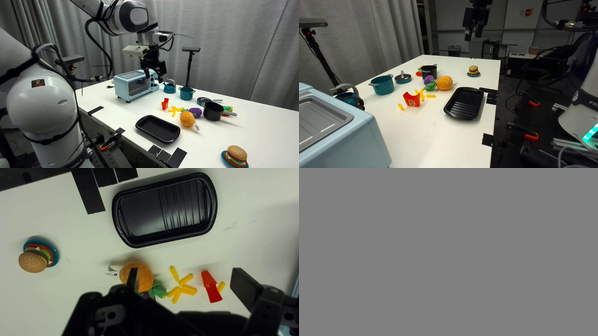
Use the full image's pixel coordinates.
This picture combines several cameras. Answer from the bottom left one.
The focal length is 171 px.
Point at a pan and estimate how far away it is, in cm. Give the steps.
Location: (143, 212)
Edges: (114, 224), (217, 199)
Apparent size = √((217 − 114)² + (224 − 199)²) = 106 px
Real size ≈ 25.7 cm
Distance from the camera = focal length × real size / apparent size = 171 × 25.7 / 106 = 41.5 cm
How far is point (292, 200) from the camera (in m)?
0.431
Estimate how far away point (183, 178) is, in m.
0.390
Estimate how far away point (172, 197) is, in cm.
42.7
